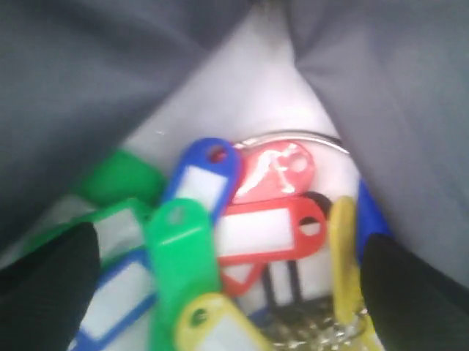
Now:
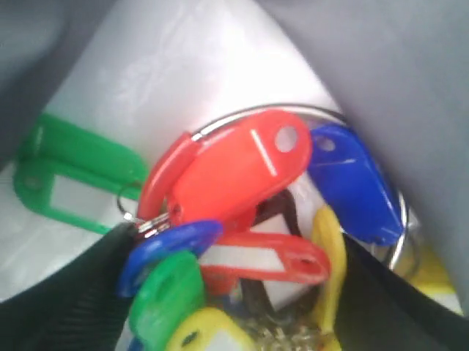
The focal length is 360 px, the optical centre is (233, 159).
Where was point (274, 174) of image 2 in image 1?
moved
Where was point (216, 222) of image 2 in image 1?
moved
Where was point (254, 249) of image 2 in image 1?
moved
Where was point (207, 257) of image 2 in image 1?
moved
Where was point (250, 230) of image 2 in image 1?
moved
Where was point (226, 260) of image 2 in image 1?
moved
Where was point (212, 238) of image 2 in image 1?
moved
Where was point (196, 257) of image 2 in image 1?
moved
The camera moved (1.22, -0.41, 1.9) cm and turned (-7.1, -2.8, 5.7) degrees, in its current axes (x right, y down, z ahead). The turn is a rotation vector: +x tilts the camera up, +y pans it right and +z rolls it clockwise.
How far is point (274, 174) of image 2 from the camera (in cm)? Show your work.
In image 1: it moved, so can't triangulate
Estimated depth ≈ 9.9 cm
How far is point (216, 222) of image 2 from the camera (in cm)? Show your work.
In image 1: it moved, so can't triangulate
Estimated depth ≈ 9.7 cm
